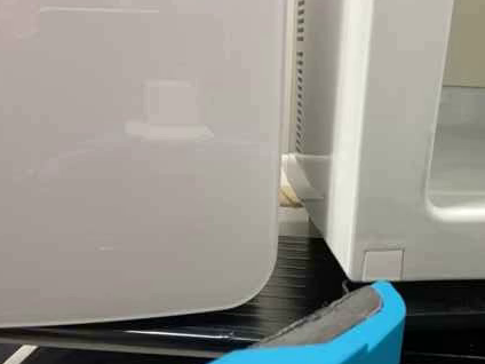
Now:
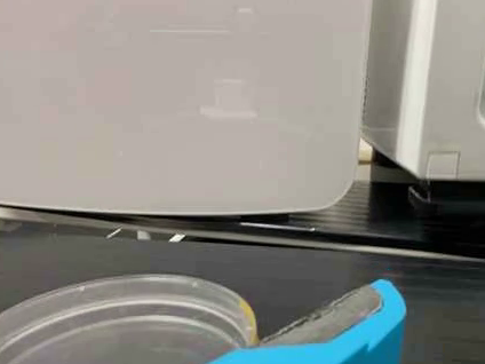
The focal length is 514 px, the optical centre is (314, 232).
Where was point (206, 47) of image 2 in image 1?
[59, 114]
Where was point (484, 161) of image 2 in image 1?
[435, 258]
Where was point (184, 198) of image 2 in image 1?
[47, 305]
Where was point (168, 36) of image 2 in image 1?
[3, 100]
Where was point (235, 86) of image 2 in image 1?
[104, 164]
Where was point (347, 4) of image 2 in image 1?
[249, 58]
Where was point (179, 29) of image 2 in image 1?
[17, 91]
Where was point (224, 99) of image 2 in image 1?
[91, 180]
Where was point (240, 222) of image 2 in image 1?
[128, 329]
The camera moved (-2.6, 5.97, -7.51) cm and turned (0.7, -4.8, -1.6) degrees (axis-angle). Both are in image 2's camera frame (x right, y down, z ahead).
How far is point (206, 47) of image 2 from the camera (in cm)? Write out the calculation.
Match in image 1: (59, 114)
Lens distortion: small
Corrected for the turn = (59, 114) rotated by (-0.7, 4.8, 1.6) degrees = (114, 119)
Disparity in x = 114 - 206 = -92 px
Pixels from centre = 114 - 314 = -200 px
Depth = (focal length * move right - pixels from centre * move ahead) / disparity = (514 * (-2.6) - (-200) * (-7.51)) / (-92) = (-1336.4 - 1502) / (-92) = -2838.4 / (-92) = 30.9 cm
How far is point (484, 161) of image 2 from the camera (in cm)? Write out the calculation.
Match in image 1: (435, 258)
Lens distortion: small
Corrected for the turn = (435, 258) rotated by (-0.7, 4.8, 1.6) degrees = (481, 269)
Disparity in y = 269 - 161 = 108 px
Pixels from centre = 269 - 232 = 37 px
Depth = (focal length * move down - pixels from centre * move ahead) / disparity = (514 * 5.97 - 37 * (-7.51)) / 108 = (3068.58 - (-277.87)) / 108 = 3346.45 / 108 = 31.0 cm
